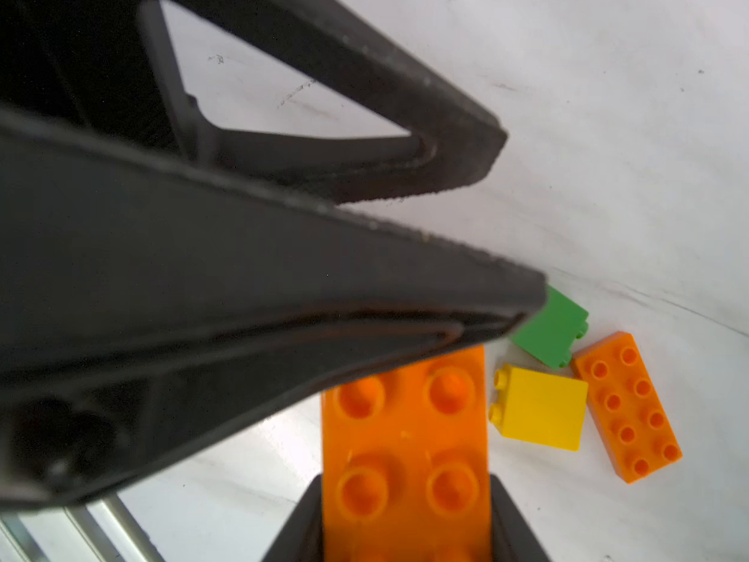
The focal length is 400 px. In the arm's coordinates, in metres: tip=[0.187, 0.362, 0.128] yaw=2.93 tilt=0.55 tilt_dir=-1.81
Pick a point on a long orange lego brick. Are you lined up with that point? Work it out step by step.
Long orange lego brick: at (405, 429)
Going straight down, the gripper lands at: (406, 505)
Gap right in the picture ~ 0.000 m
Gap up in the picture ~ 0.021 m
Picture right, in the arm's axes = (cos(yaw), sin(yaw)) = (cos(2.93), sin(2.93)) = (-0.978, 0.210)
Picture up, in the arm's axes = (-sin(yaw), cos(yaw)) = (-0.210, -0.978)
Move = gap right * picture right + gap up * picture up = 0.000 * (-0.978, 0.210) + 0.021 * (-0.210, -0.978) = (-0.004, -0.021) m
Target = tip + move = (0.187, 0.362) + (-0.004, -0.021) = (0.183, 0.341) m
Length of the move = sqrt((-0.004)**2 + (-0.021)**2) = 0.021 m
Lined up (within 0.02 m)? 0.021 >= 0.02, so no
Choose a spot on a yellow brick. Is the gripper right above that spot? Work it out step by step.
Yellow brick: at (541, 407)
Going straight down, the gripper lands at: (406, 505)
Gap right in the picture ~ 0.068 m
Gap up in the picture ~ 0.000 m
Picture right, in the arm's axes = (cos(yaw), sin(yaw)) = (cos(2.93), sin(2.93)) = (-0.978, 0.210)
Picture up, in the arm's axes = (-sin(yaw), cos(yaw)) = (-0.210, -0.978)
Move = gap right * picture right + gap up * picture up = 0.068 * (-0.978, 0.210) + 0.000 * (-0.210, -0.978) = (-0.067, 0.014) m
Target = tip + move = (0.187, 0.362) + (-0.067, 0.014) = (0.120, 0.376) m
Length of the move = sqrt((-0.067)**2 + 0.014**2) = 0.068 m
Lined up (within 0.02 m)? 0.068 >= 0.02, so no
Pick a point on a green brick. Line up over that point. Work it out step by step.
Green brick: at (551, 329)
Going straight down, the gripper lands at: (406, 505)
Gap right in the picture ~ 0.072 m
Gap up in the picture ~ 0.035 m
Picture right, in the arm's axes = (cos(yaw), sin(yaw)) = (cos(2.93), sin(2.93)) = (-0.978, 0.210)
Picture up, in the arm's axes = (-sin(yaw), cos(yaw)) = (-0.210, -0.978)
Move = gap right * picture right + gap up * picture up = 0.072 * (-0.978, 0.210) + 0.035 * (-0.210, -0.978) = (-0.078, -0.019) m
Target = tip + move = (0.187, 0.362) + (-0.078, -0.019) = (0.109, 0.343) m
Length of the move = sqrt((-0.078)**2 + (-0.019)**2) = 0.080 m
Lined up before moving (within 0.02 m)? 0.080 >= 0.02, so no
